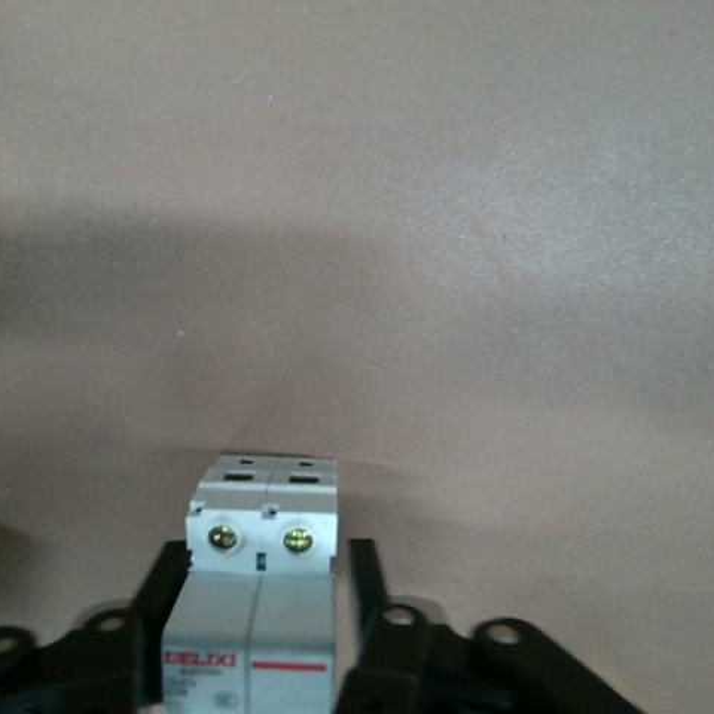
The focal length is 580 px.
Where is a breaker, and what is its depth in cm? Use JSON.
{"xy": [249, 640], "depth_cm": 11.6}
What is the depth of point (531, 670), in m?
0.097
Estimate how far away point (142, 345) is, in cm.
17.0
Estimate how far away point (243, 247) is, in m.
0.163
